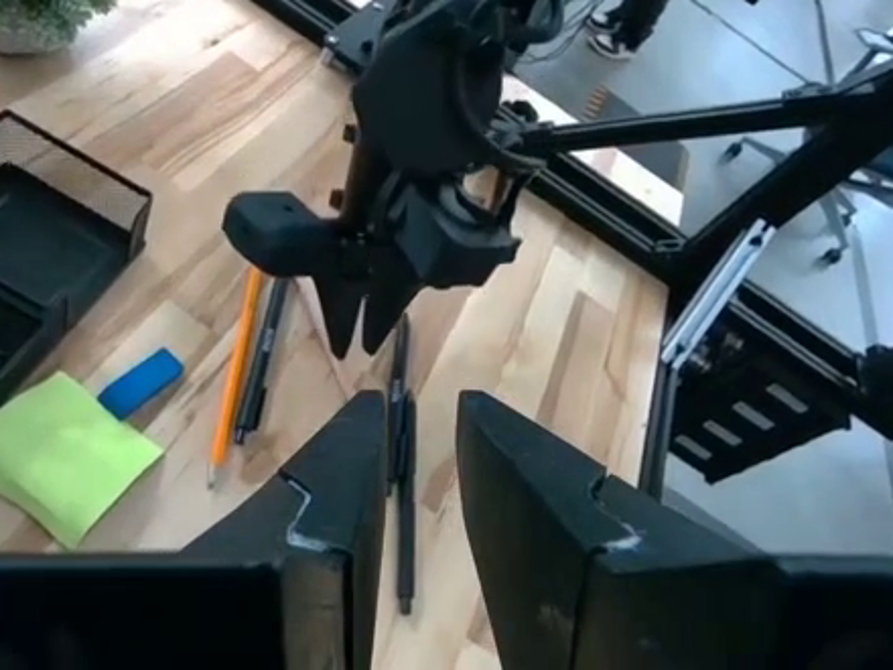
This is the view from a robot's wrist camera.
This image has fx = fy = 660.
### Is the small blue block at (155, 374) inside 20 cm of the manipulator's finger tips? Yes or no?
No.

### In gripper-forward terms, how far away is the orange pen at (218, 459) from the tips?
22.9 cm.

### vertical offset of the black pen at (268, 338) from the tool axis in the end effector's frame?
11.1 cm down.

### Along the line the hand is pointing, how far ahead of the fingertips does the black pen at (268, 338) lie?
30.6 cm.

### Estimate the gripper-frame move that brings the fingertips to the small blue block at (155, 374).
14.0 cm to the left, 11.3 cm down, 25.5 cm forward.

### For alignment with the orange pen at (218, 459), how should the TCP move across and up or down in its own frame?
10.1 cm to the left, 15.5 cm down.

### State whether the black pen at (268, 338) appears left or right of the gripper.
Left.

